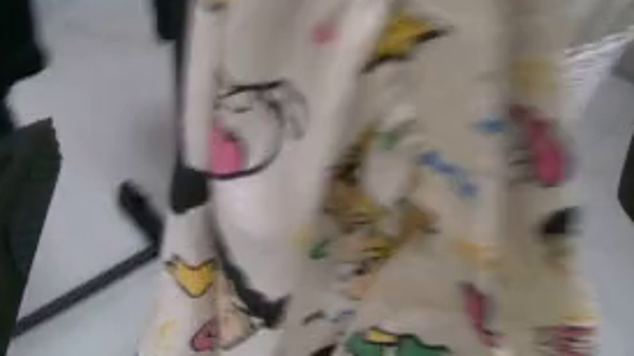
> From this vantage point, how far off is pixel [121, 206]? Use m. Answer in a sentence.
From the viewpoint of this photo, pixel [121, 206] is 1.12 m away.
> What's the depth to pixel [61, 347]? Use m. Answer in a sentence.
From the look of it, pixel [61, 347] is 0.97 m from the camera.
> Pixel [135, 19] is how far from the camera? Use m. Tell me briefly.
The range from the camera to pixel [135, 19] is 1.46 m.
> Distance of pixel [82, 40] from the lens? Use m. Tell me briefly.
Pixel [82, 40] sits 1.39 m from the camera.
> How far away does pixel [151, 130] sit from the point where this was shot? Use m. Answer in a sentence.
Seen from the camera, pixel [151, 130] lies at a depth of 1.25 m.
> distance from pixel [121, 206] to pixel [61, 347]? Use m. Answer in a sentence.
In the real scene, pixel [121, 206] and pixel [61, 347] are separated by 0.23 m, point to point.
